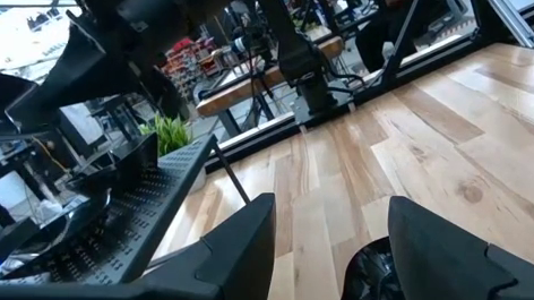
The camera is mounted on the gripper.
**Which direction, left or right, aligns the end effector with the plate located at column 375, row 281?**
right

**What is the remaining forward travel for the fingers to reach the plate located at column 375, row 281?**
149mm

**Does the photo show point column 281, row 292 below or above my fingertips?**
below

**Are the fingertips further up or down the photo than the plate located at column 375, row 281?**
up

